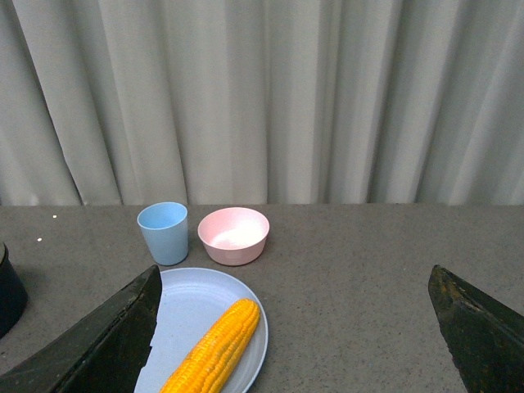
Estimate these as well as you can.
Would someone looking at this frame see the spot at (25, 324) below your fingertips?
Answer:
yes
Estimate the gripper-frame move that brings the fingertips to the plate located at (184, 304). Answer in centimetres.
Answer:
left 12 centimetres / down 29 centimetres / forward 25 centimetres
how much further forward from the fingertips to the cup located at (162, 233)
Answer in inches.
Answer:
13 inches
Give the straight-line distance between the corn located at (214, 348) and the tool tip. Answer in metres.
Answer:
0.29 metres
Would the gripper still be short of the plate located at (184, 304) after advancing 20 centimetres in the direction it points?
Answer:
yes
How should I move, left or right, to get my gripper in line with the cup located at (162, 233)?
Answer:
left
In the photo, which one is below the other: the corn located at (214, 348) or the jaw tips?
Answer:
the corn located at (214, 348)
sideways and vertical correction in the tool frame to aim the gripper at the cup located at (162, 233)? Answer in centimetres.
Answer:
left 16 centimetres / down 22 centimetres
